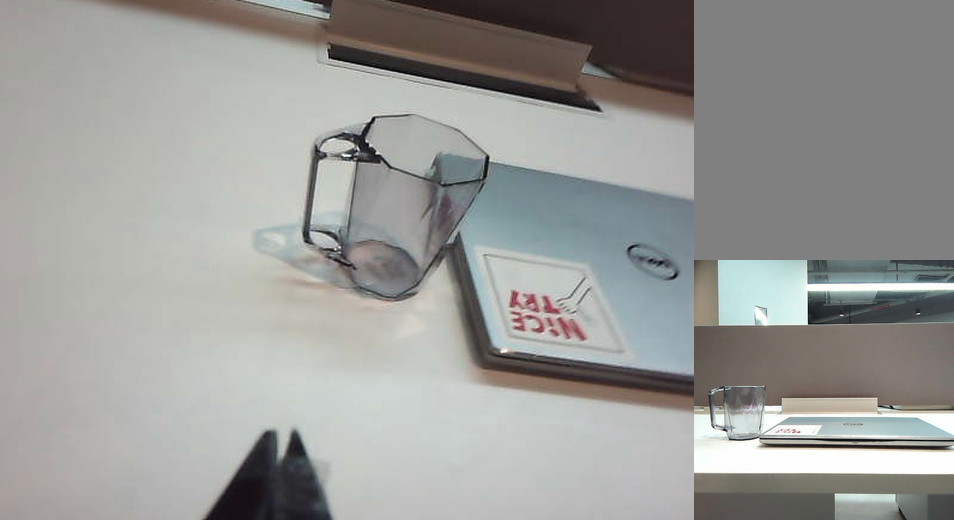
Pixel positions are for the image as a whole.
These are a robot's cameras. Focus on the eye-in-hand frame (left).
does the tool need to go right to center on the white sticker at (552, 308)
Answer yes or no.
yes
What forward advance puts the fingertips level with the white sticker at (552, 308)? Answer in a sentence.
Along where the gripper points, the separation between its tips and the white sticker at (552, 308) is 23.2 cm.
